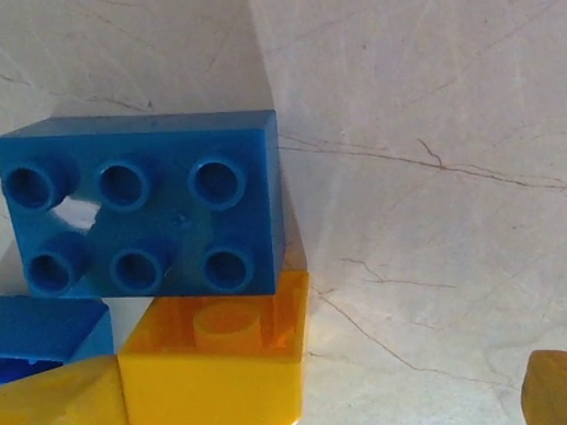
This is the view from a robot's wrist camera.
In camera coordinates, the yellow brick seen at (215, 388) has a depth of 8.6 centimeters.
In camera coordinates, the smaller blue brick seen at (9, 344) has a depth of 10.3 centimeters.
In camera coordinates, the point at (369, 98) has a depth of 9.8 centimeters.
In camera coordinates, the point at (214, 177) has a depth of 8.6 centimeters.
In camera coordinates, the point at (206, 163) has a depth of 8.2 centimeters.
In camera coordinates, the point at (444, 269) has a depth of 11.0 centimeters.
